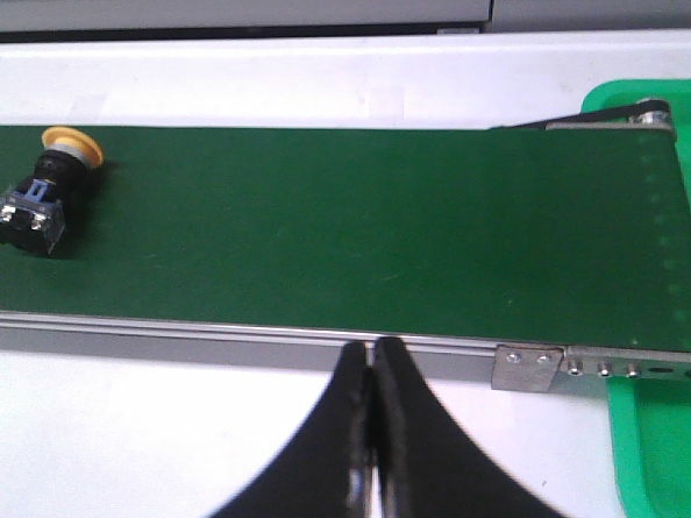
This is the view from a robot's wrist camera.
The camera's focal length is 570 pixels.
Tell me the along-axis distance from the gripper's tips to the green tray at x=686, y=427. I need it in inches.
6.9 in

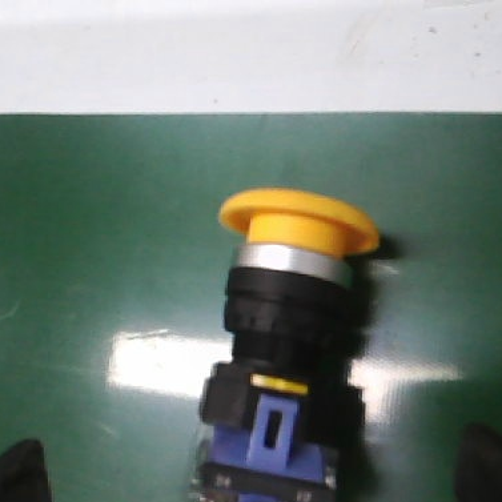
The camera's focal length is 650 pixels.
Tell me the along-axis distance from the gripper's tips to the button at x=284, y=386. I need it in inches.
1.1 in

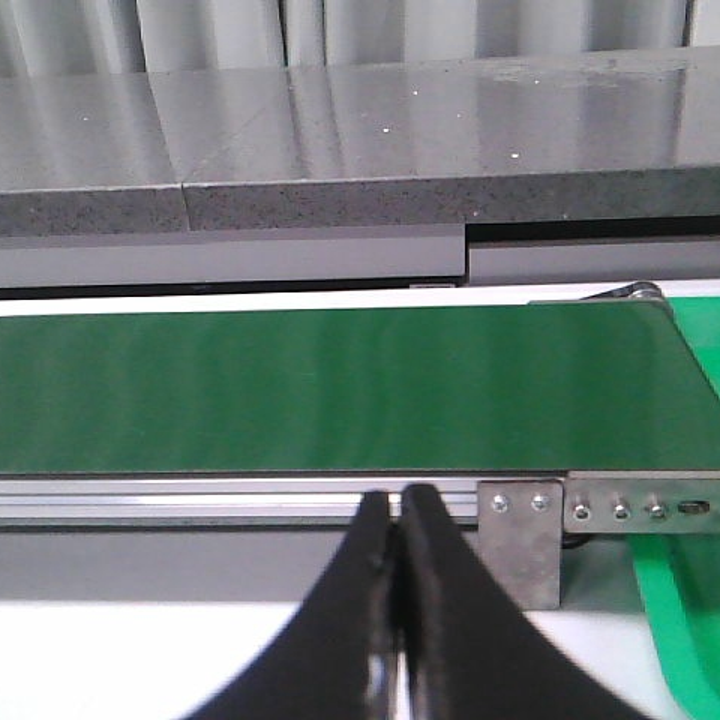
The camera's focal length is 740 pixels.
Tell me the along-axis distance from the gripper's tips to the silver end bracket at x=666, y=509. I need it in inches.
5.8 in

